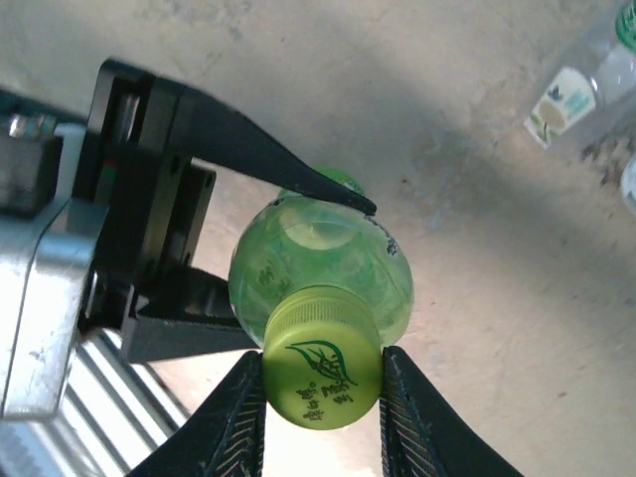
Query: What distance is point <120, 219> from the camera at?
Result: about 12.9 centimeters
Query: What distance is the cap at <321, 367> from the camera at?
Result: about 8.7 centimeters
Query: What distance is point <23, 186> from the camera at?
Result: about 7.4 centimeters
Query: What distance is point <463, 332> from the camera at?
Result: about 30.3 centimeters
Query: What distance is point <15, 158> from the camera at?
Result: about 7.2 centimeters
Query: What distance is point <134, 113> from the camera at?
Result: about 12.8 centimeters
